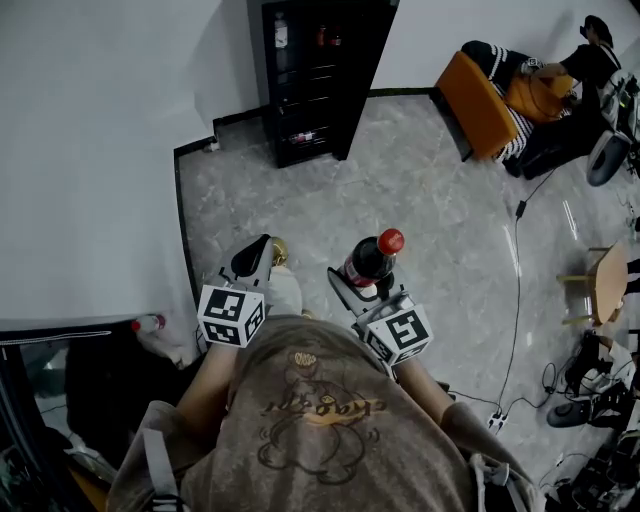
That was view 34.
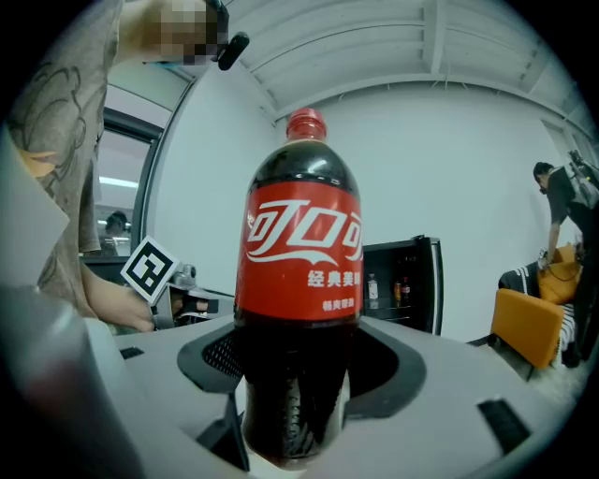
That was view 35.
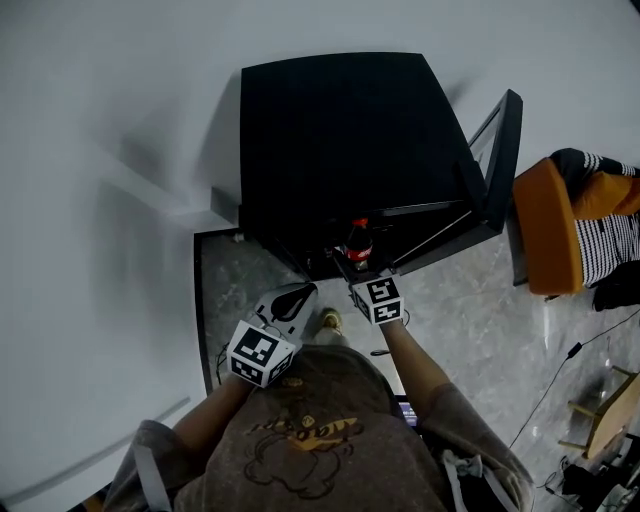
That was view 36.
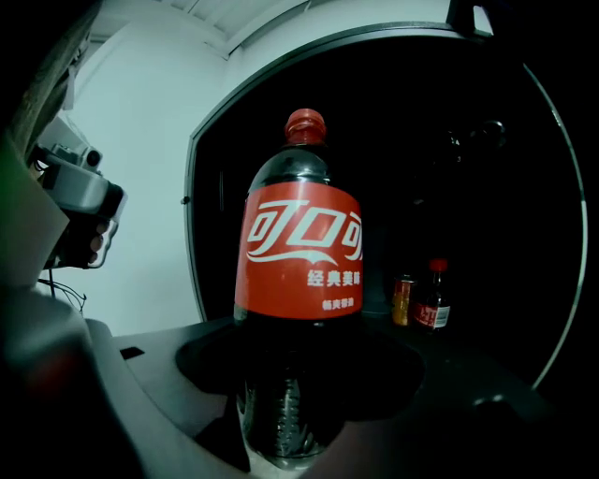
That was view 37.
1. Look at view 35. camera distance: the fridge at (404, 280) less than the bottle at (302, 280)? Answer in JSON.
{"value": false}
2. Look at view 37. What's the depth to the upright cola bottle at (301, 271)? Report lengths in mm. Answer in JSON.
{"value_mm": 77}
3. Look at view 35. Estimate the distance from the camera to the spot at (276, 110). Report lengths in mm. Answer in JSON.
{"value_mm": 1304}
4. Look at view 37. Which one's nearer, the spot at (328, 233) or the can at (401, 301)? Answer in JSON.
{"value": "spot at (328, 233)"}
